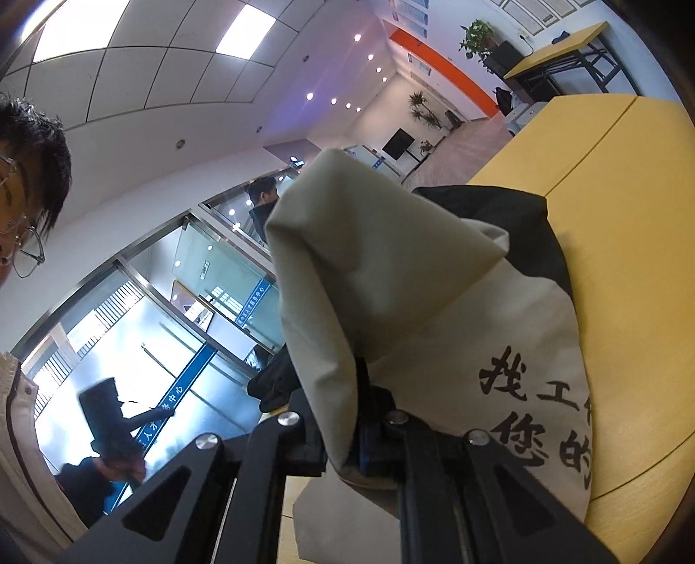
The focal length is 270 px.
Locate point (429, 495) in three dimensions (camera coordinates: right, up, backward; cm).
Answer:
(2.1, -4.5, -4.4)

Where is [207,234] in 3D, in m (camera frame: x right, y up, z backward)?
(-1.213, 0.578, -2.310)

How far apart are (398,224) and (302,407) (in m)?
0.069

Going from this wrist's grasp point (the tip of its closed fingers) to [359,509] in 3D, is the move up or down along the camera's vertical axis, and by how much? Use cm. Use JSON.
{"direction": "down", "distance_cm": 16.3}

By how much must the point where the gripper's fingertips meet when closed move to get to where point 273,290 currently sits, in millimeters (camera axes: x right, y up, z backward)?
(-580, 74, -2378)

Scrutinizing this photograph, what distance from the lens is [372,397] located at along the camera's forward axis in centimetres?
8.7

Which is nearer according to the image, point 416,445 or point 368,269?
point 416,445

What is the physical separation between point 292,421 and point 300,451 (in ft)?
0.034

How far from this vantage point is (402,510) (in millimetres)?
46

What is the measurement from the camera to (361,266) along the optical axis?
9.0 cm

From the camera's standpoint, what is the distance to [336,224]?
84mm

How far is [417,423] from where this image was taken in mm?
72

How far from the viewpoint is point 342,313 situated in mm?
97

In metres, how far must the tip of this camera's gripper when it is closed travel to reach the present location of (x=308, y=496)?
0.259

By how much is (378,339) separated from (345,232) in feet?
0.146

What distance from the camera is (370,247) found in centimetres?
8.7

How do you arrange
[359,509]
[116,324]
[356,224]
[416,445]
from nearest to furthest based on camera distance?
[416,445] → [356,224] → [359,509] → [116,324]

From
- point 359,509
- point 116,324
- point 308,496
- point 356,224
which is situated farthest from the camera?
point 116,324

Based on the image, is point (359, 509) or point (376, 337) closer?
point (376, 337)

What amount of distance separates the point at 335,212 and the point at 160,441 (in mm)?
1863

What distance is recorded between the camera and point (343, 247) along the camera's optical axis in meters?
0.087

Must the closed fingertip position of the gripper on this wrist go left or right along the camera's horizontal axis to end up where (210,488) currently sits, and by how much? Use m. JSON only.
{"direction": "left", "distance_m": 0.034}

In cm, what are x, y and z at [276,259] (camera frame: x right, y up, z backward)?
(-1.8, 1.1, -8.3)

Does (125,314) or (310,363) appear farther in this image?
(125,314)

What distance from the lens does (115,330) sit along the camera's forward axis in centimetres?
141.3

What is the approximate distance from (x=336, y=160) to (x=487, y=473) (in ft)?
0.334

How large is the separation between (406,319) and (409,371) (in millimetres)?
44
